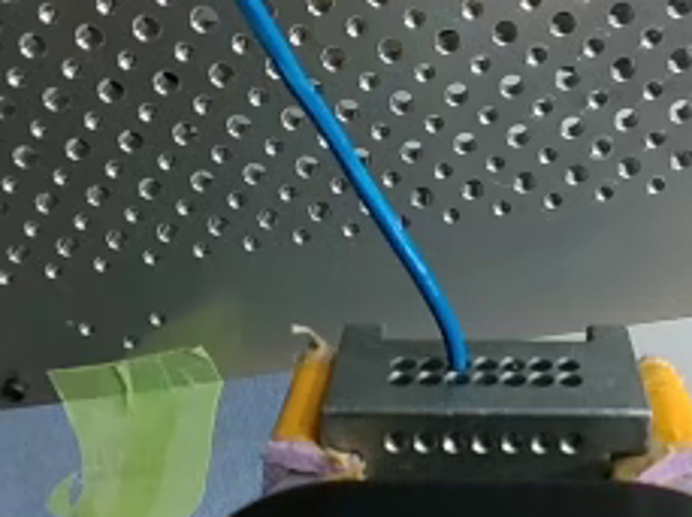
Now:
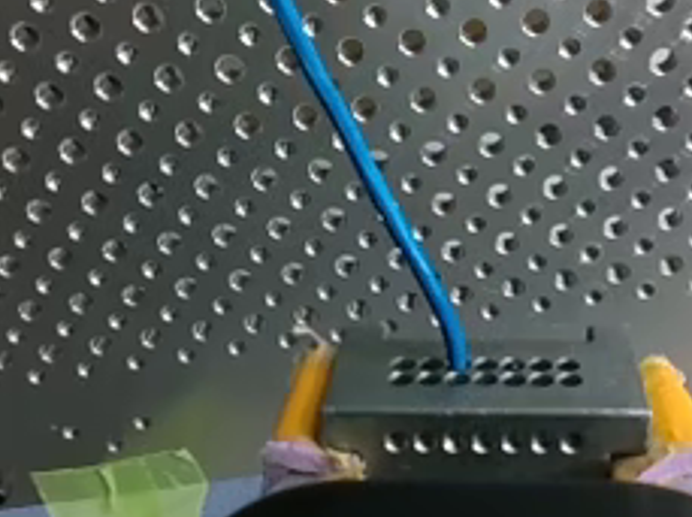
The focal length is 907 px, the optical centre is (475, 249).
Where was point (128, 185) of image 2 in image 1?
[143, 73]
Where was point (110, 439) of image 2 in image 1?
[126, 336]
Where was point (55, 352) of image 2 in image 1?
[72, 246]
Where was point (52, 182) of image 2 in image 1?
[68, 70]
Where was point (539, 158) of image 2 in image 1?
[552, 47]
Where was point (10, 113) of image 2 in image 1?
out of view
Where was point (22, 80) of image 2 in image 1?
out of view
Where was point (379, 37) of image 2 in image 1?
out of view
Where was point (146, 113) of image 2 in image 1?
out of view
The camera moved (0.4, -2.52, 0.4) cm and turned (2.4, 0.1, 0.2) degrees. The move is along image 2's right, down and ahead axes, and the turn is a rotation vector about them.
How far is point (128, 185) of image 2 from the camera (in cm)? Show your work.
Match in image 1: (143, 73)
Lens distortion: small
Without the rotation = (143, 73) rotated by (-2.4, -0.1, -0.2) degrees = (143, 113)
Disparity in y = 113 - 185 = -72 px
Pixels from centre = 113 - 249 = -136 px
Depth = (focal length * move down - pixels from centre * move ahead) / disparity = (907 * (-2.52) - (-136) * 0.4) / (-72) = (-2285.64 - (-54.4)) / (-72) = -2231.24 / (-72) = 31.0 cm
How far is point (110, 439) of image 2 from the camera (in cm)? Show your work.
Match in image 1: (126, 336)
Lens distortion: small
Without the rotation = (126, 336) rotated by (-2.4, -0.1, -0.2) degrees = (123, 376)
Disparity in y = 376 - 439 = -63 px
Pixels from centre = 376 - 249 = 127 px
Depth = (focal length * move down - pixels from centre * move ahead) / disparity = (907 * (-2.52) - 127 * 0.4) / (-63) = (-2285.64 - 50.8) / (-63) = -2336.44 / (-63) = 37.1 cm
